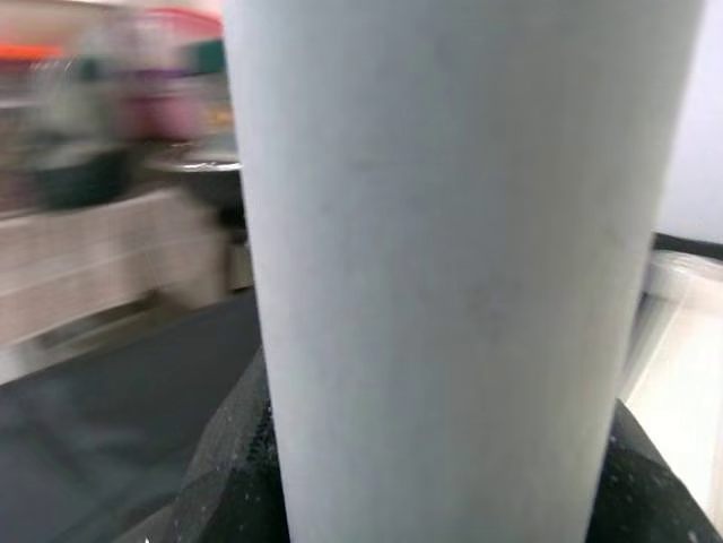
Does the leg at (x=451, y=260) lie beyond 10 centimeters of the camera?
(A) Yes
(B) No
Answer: (B)
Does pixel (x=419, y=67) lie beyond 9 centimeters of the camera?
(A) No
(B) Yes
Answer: (A)
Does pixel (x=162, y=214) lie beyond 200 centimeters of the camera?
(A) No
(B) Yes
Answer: (A)
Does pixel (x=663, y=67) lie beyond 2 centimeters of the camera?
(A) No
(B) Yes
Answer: (B)
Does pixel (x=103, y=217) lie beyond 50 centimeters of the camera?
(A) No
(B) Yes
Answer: (B)
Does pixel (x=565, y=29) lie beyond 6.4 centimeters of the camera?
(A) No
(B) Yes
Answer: (A)
